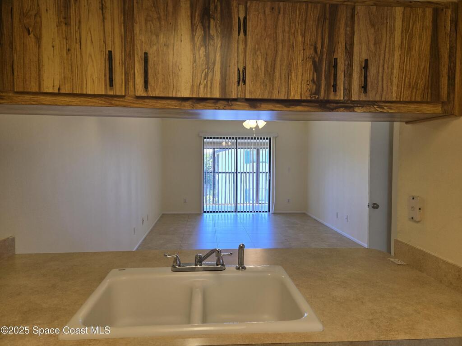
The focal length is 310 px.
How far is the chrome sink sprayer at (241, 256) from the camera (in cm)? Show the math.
Edges: (240, 243), (240, 270)
True size ≈ 13.3 cm
Apparent size = 270 − 243 = 27 px
Distance from the camera = focal length × true size ÷ apparent size = 310 × 13.3 ÷ 27 = 152.7 cm
